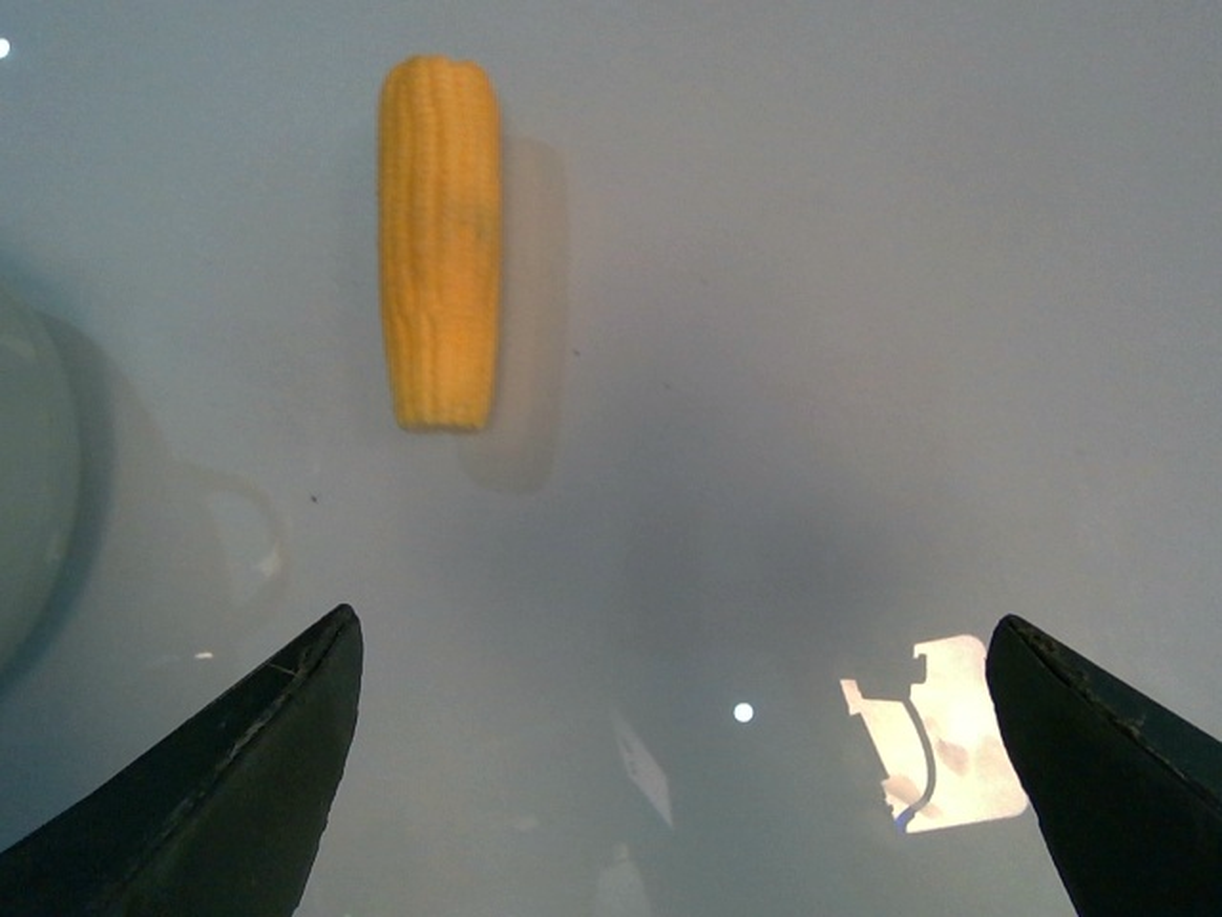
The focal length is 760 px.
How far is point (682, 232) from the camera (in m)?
0.323
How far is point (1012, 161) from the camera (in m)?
0.306
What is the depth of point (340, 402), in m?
0.341
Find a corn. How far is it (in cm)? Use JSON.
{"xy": [440, 123], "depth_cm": 29.9}
